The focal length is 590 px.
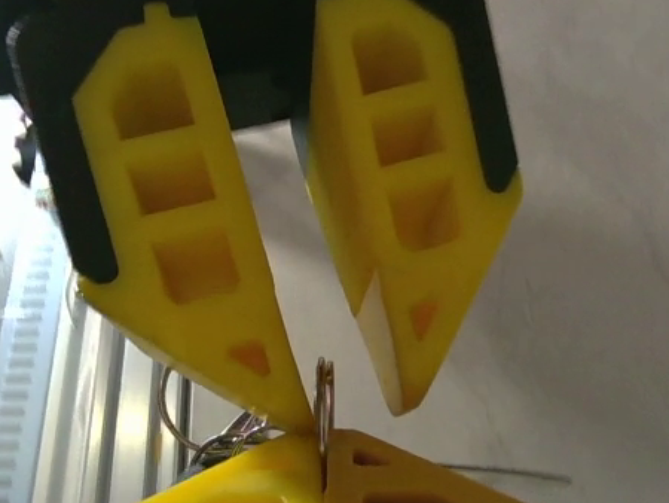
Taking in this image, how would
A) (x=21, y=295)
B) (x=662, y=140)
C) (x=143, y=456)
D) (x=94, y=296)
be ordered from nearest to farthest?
1. (x=94, y=296)
2. (x=143, y=456)
3. (x=21, y=295)
4. (x=662, y=140)

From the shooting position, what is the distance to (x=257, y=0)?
0.101 metres

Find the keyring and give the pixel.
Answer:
(324, 395)

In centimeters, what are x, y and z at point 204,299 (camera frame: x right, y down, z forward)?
(-1.8, 0.7, 8.0)

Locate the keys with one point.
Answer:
[225, 439]

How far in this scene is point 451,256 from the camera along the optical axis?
85mm

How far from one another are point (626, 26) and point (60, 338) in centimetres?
57.5

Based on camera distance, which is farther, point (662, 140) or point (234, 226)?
point (662, 140)

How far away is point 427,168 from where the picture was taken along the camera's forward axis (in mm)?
85

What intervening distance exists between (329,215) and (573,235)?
393 millimetres

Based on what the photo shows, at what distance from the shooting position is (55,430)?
1.238 feet

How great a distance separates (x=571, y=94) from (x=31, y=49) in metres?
0.528

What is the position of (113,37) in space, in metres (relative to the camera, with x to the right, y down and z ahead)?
(-0.031, -0.030, 0.080)

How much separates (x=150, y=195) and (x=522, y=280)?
1.314 ft

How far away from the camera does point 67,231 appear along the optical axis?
3.01 inches

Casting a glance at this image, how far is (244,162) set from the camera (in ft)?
1.555

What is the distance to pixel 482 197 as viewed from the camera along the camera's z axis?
8.6cm

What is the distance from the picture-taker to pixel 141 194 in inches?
3.20

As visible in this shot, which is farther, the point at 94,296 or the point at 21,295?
the point at 21,295
